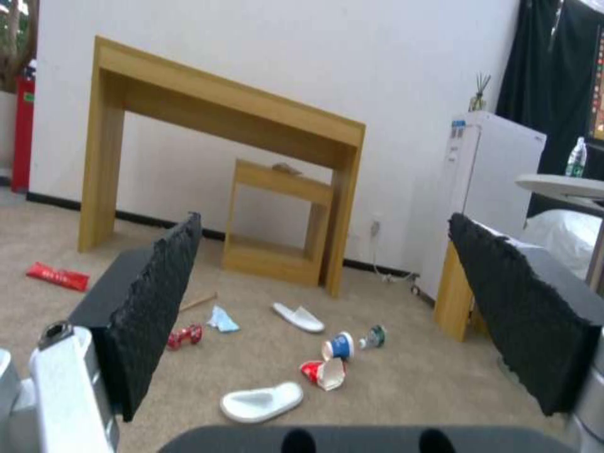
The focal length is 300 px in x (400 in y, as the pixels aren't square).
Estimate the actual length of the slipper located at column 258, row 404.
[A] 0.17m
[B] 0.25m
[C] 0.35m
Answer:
[B]
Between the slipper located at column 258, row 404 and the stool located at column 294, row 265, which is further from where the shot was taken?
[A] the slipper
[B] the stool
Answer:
[B]
